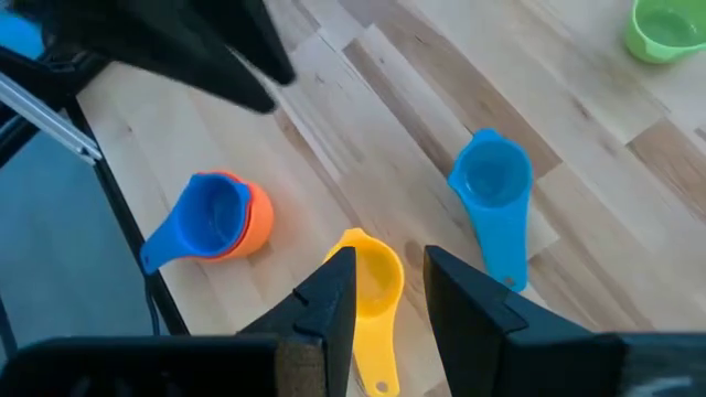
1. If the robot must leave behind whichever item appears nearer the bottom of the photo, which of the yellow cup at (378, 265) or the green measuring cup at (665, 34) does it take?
the green measuring cup
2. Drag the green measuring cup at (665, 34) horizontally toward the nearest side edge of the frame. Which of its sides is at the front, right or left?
right
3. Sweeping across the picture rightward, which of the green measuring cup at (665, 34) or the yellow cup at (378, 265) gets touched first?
the yellow cup
